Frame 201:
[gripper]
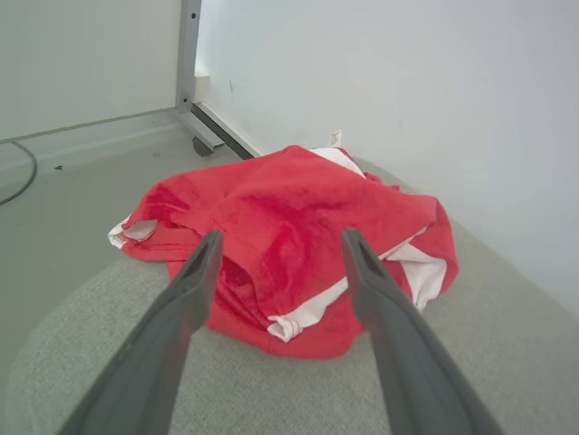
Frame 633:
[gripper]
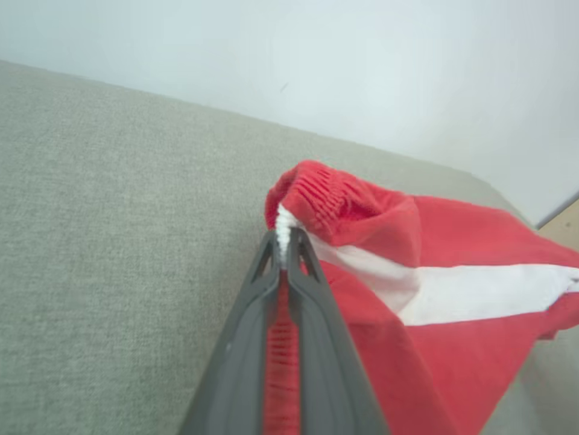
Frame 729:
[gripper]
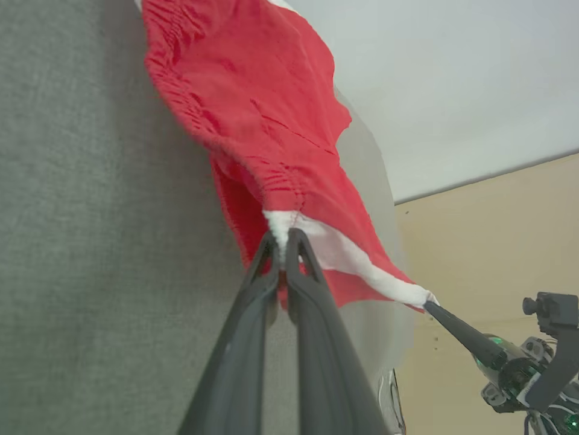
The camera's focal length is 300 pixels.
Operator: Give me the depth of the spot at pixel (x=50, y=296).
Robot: approx. 4.4 inches
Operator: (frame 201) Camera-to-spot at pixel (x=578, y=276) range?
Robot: approx. 20.7 inches
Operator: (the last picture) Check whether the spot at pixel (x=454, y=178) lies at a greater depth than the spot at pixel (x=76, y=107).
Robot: yes
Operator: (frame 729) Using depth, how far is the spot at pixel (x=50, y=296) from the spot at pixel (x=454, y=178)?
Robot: approx. 52.9 inches
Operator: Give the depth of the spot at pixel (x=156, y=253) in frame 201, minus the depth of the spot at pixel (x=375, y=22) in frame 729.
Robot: -14.2 inches
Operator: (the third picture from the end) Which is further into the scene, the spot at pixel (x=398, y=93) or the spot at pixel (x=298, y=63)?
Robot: the spot at pixel (x=298, y=63)
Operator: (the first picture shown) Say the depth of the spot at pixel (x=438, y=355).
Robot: approx. 2.5 inches
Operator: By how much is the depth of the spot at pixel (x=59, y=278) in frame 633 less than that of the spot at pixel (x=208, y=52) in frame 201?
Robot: 27.9 inches
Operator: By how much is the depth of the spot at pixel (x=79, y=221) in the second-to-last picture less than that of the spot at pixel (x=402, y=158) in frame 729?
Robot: 34.7 inches
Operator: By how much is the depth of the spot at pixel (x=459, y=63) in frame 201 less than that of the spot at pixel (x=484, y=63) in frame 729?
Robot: 8.4 inches
